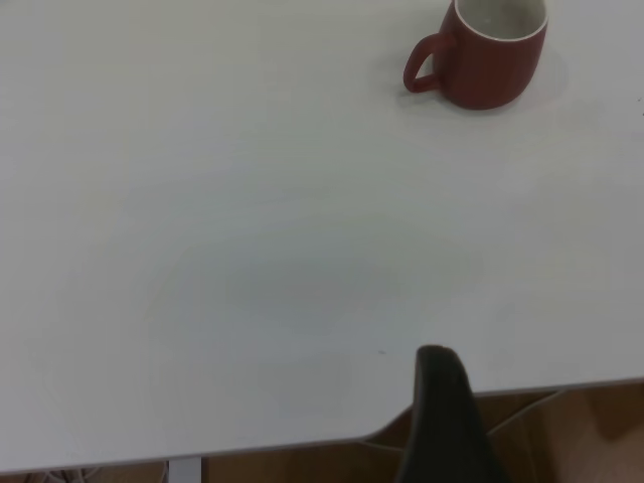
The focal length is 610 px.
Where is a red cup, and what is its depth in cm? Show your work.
Pixel: (485, 52)
Endpoints: (411, 55), (540, 55)
Apparent size = 540 - 411 = 129 px
True size ≈ 11.2 cm
Depth = focal length × true size / apparent size = 610 × 11.2 / 129 = 53.0 cm
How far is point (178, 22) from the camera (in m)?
0.632
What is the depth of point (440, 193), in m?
0.548
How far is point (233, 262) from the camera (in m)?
0.518
